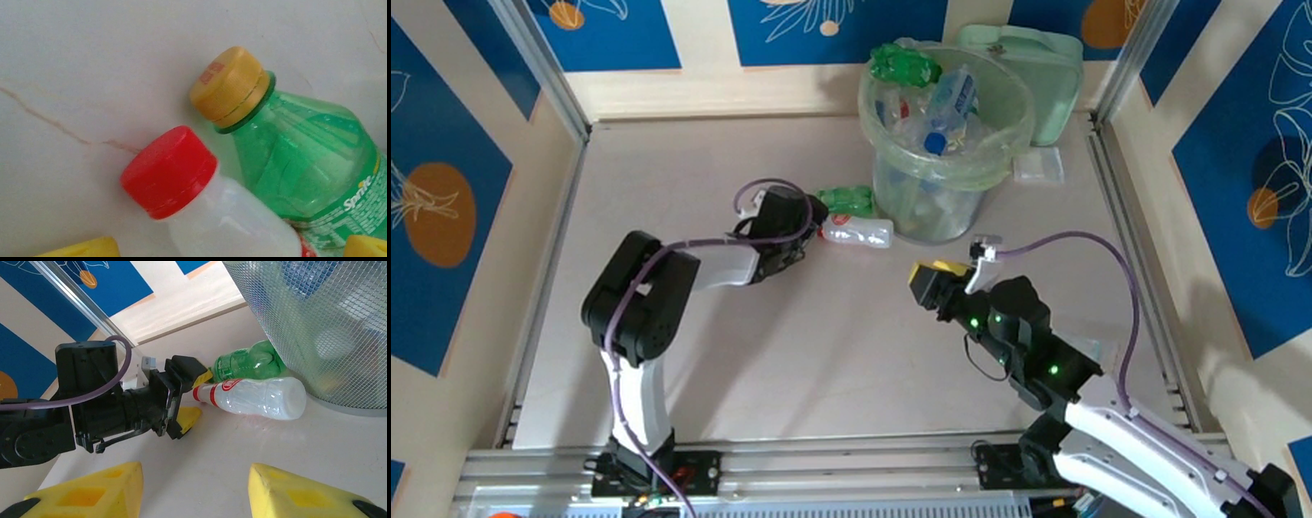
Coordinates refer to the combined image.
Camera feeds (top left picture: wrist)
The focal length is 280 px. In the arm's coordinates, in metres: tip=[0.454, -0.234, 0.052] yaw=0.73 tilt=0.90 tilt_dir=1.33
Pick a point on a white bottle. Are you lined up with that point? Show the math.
White bottle: pixel (240, 254)
Where the gripper would land if lowered vertically: (230, 250)
Offset right in the image ≈ 0.001 m
Offset up in the image ≈ -0.001 m
Image right, in the arm's axes = (cos(yaw), sin(yaw)) = (cos(0.73), sin(0.73)) = (0.745, 0.667)
Image up, in the arm's axes = (-sin(yaw), cos(yaw)) = (-0.667, 0.745)
Move = offset right · image right + offset up · image up = 0.001 · (0.745, 0.667) + (-0.001) · (-0.667, 0.745) = (0.001, 0.000) m
Target = tip + move = (0.454, -0.234) + (0.001, 0.000) = (0.455, -0.234) m
Length of the move = √(0.001² + 0.000²) = 0.001 m
Lined up (within 0.02 m)? 0.001 < 0.02, so yes
